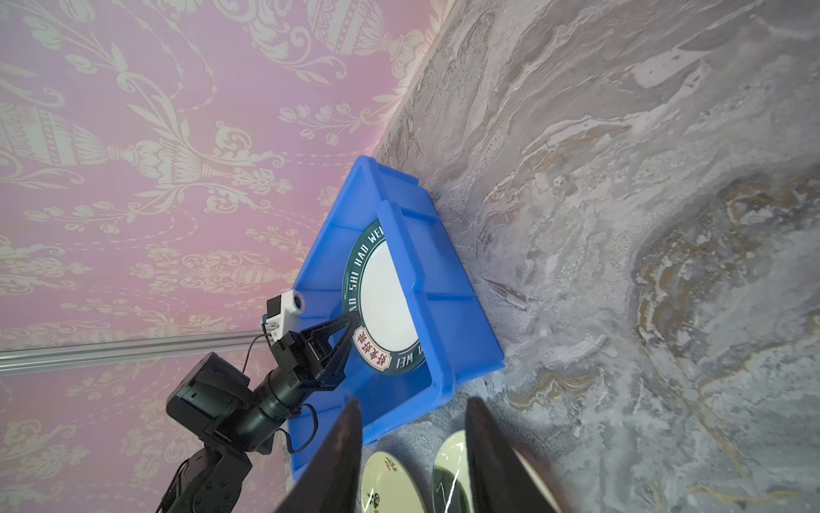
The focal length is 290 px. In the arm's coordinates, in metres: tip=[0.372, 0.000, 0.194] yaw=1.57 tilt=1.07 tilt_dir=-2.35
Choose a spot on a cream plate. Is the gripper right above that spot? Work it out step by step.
Cream plate: at (388, 494)
Going straight down, the gripper lands at: (610, 358)
Gap right in the picture ≈ -0.283 m
Gap up in the picture ≈ -0.195 m
Picture right, in the arm's axes = (cos(yaw), sin(yaw)) = (cos(1.57), sin(1.57)) = (0.001, 1.000)
Picture up, in the arm's axes = (-sin(yaw), cos(yaw)) = (-1.000, 0.001)
Move = gap right × picture right + gap up × picture up = -0.283 × (0.001, 1.000) + (-0.195) × (-1.000, 0.001) = (0.195, -0.283) m
New position = tip + move = (0.372, 0.000) + (0.195, -0.283) = (0.567, -0.283) m
Length of the move = √(0.195² + (-0.283)²) = 0.344 m
Lined up (within 0.02 m)? 0.344 ≥ 0.02, so no
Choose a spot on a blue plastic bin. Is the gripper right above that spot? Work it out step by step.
Blue plastic bin: at (380, 193)
Going straight down, the gripper lands at: (610, 358)
Gap right in the picture ≈ -0.148 m
Gap up in the picture ≈ 0.137 m
Picture right, in the arm's axes = (cos(yaw), sin(yaw)) = (cos(1.57), sin(1.57)) = (0.001, 1.000)
Picture up, in the arm's axes = (-sin(yaw), cos(yaw)) = (-1.000, 0.001)
Move = gap right × picture right + gap up × picture up = -0.148 × (0.001, 1.000) + 0.137 × (-1.000, 0.001) = (-0.137, -0.148) m
New position = tip + move = (0.372, 0.000) + (-0.137, -0.148) = (0.235, -0.148) m
Length of the move = √((-0.137)² + (-0.148)²) = 0.202 m
Lined up (within 0.02 m)? 0.202 ≥ 0.02, so no
